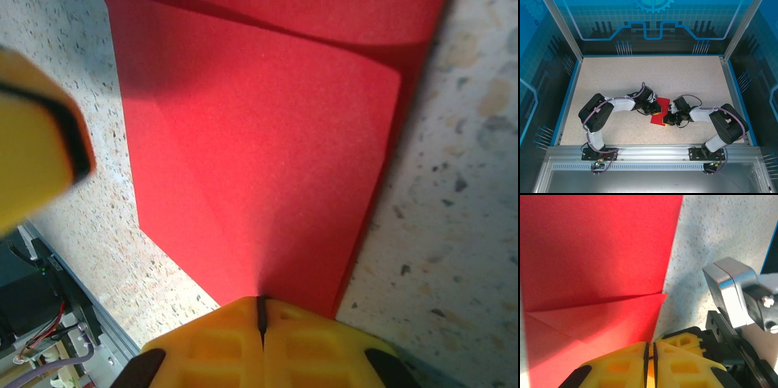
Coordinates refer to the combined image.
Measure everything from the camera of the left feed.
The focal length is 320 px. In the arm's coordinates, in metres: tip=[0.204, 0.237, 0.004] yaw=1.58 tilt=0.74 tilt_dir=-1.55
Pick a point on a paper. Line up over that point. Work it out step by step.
Paper: pixel (259, 154)
Where the gripper would land: (266, 312)
Offset right in the picture ≈ -0.001 m
Offset up in the picture ≈ 0.049 m
Picture right, in the arm's axes = (cos(yaw), sin(yaw)) = (cos(1.58), sin(1.58)) = (-0.009, 1.000)
Picture up, in the arm's axes = (-sin(yaw), cos(yaw)) = (-1.000, -0.009)
Move = offset right × picture right + offset up × picture up = -0.001 × (-0.009, 1.000) + 0.049 × (-1.000, -0.009) = (-0.049, -0.001) m
Target = tip + move = (0.204, 0.237) + (-0.049, -0.001) = (0.155, 0.236) m
Length of the move = √((-0.049)² + (-0.001)²) = 0.049 m
Lined up before the move (within 0.02 m)? 0.049 ≥ 0.02, so no
